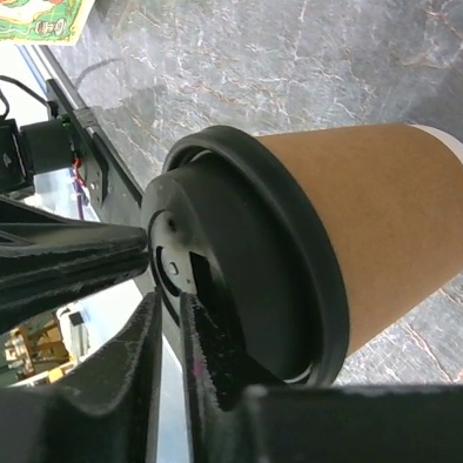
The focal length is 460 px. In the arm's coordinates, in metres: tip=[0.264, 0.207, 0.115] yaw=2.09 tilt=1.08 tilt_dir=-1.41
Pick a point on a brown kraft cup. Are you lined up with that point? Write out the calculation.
Brown kraft cup: at (380, 222)
Spot straight below the gripper: (182, 299)
Error right in the image: about 0.032 m
Error up in the image: about 0.031 m
Image right, in the arm's axes = (cos(yaw), sin(yaw)) = (cos(2.09), sin(2.09)) = (-0.496, 0.868)
Image up, in the arm's axes = (-sin(yaw), cos(yaw)) = (-0.868, -0.496)
Move = error right * image right + error up * image up = 0.032 * (-0.496, 0.868) + 0.031 * (-0.868, -0.496) = (-0.043, 0.012) m
New position = tip + move = (0.264, 0.207) + (-0.043, 0.012) = (0.221, 0.219) m
Distance to move = sqrt((-0.043)^2 + 0.012^2) = 0.045 m
Lined up (within 0.02 m)? 0.045 >= 0.02, so no
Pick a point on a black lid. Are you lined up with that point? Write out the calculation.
Black lid: at (245, 268)
Spot straight below the gripper: (182, 299)
Error right in the image: about 0.030 m
Error up in the image: about 0.030 m
Image right, in the arm's axes = (cos(yaw), sin(yaw)) = (cos(2.09), sin(2.09)) = (-0.496, 0.868)
Image up, in the arm's axes = (-sin(yaw), cos(yaw)) = (-0.868, -0.496)
Move = error right * image right + error up * image up = 0.030 * (-0.496, 0.868) + 0.030 * (-0.868, -0.496) = (-0.041, 0.011) m
New position = tip + move = (0.264, 0.207) + (-0.041, 0.011) = (0.223, 0.218) m
Distance to move = sqrt((-0.041)^2 + 0.011^2) = 0.042 m
Lined up (within 0.02 m)? 0.042 >= 0.02, so no
